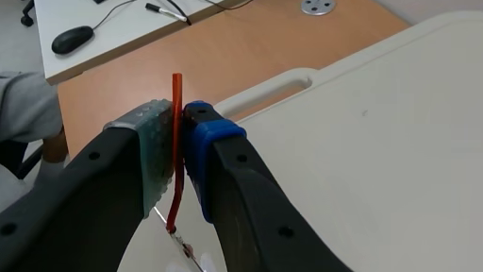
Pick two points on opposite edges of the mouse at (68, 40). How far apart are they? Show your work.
Actual size ≈ 10.4 cm
Edge pixels: (53, 51), (89, 27)
Size in the image = √((89 - 53)² + (51 - 27)²) = 43 px
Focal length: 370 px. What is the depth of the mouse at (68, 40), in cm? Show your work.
Distance from the camera = focal length × actual size / size in the image = 370 × 10.4 / 43 = 89.5 cm
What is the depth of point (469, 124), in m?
0.321
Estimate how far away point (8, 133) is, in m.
1.122
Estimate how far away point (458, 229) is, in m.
0.269
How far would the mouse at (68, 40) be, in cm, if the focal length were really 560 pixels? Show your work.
Distance from the camera = focal length × actual size / size in the image = 560 × 10.4 / 43 = 135.4 cm
